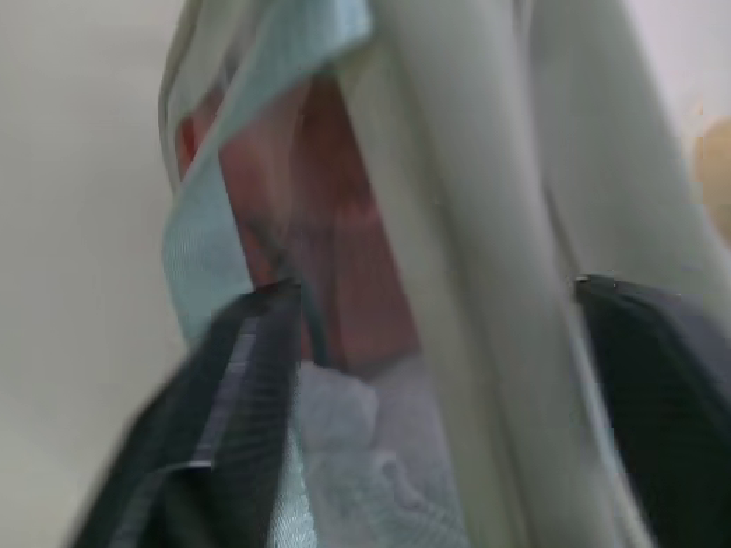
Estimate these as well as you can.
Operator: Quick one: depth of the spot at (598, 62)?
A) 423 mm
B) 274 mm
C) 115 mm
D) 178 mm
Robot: C
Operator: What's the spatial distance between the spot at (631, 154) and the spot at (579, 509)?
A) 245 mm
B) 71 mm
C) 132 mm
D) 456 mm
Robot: B
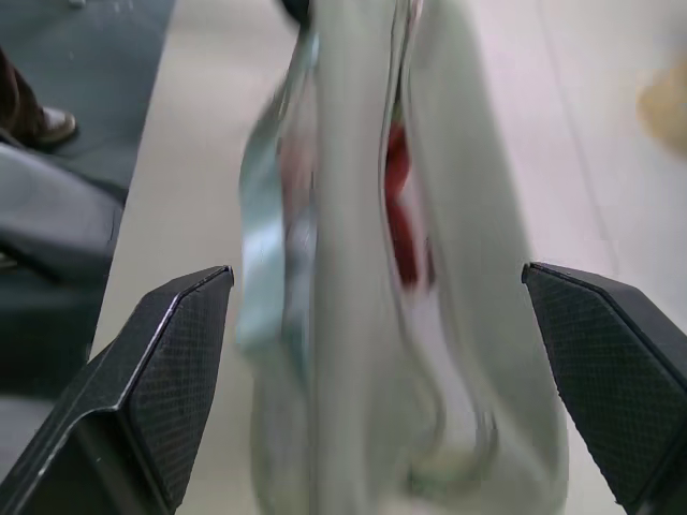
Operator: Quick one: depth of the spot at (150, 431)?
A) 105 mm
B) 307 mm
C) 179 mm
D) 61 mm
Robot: D
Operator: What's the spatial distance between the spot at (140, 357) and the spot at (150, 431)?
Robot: 11 mm
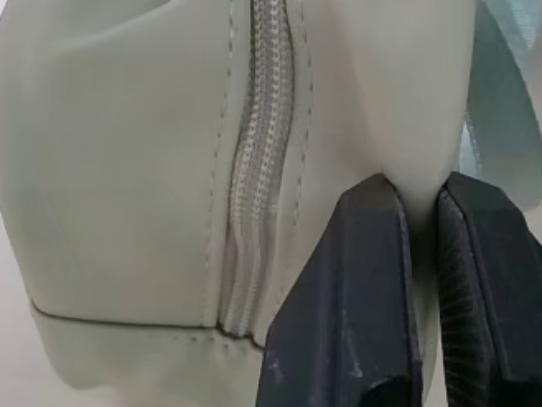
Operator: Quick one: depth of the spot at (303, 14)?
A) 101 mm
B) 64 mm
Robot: A
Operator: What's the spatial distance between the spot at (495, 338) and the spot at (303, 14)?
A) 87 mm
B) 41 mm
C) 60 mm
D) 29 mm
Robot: C
